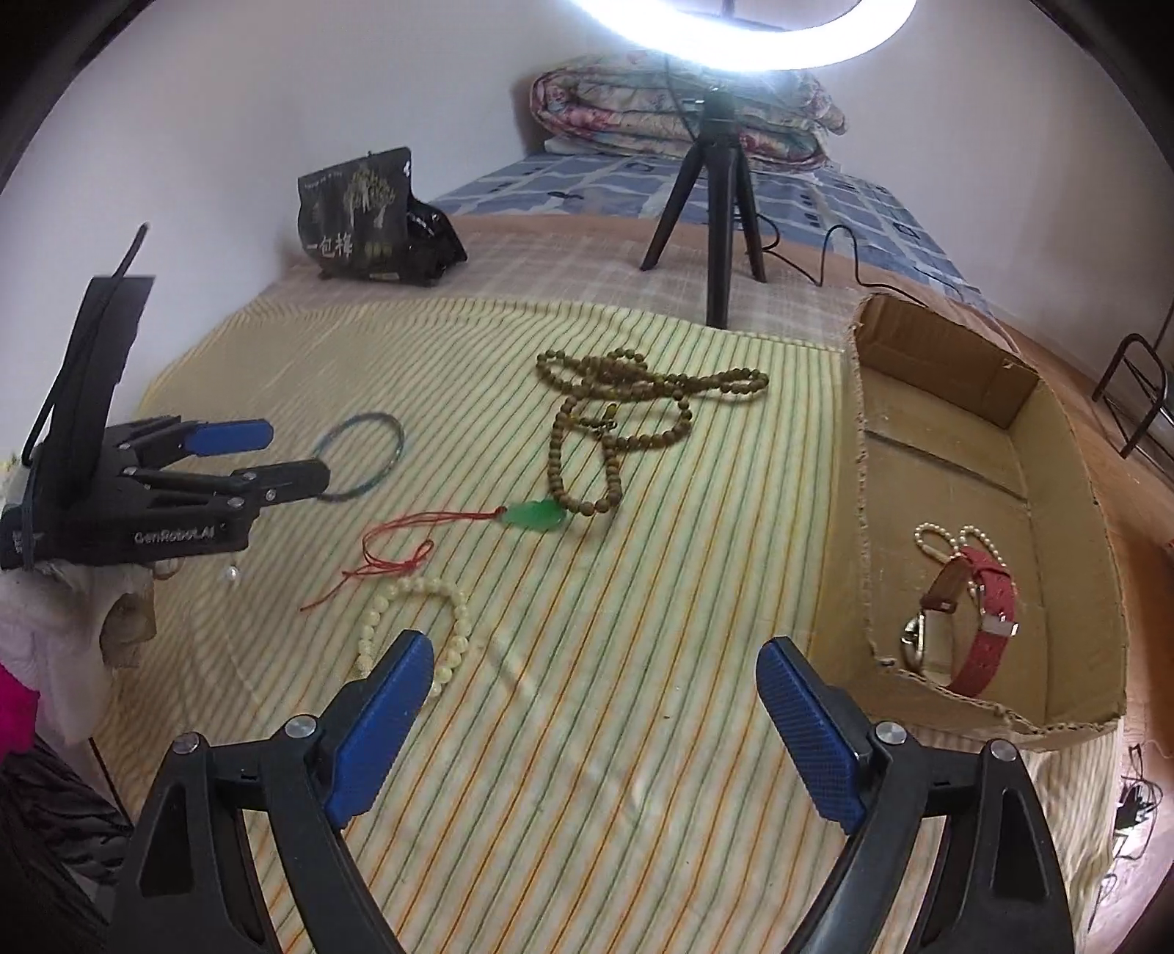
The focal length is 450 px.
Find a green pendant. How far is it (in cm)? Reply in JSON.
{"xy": [536, 514], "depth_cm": 21.7}
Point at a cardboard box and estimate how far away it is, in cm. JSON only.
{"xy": [960, 435], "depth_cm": 23.2}
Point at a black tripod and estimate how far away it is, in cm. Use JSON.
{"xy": [715, 150], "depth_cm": 24.5}
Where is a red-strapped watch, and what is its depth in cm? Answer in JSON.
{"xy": [972, 564], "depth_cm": 13.1}
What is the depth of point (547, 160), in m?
0.854
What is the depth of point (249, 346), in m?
0.356
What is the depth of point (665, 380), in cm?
26.5
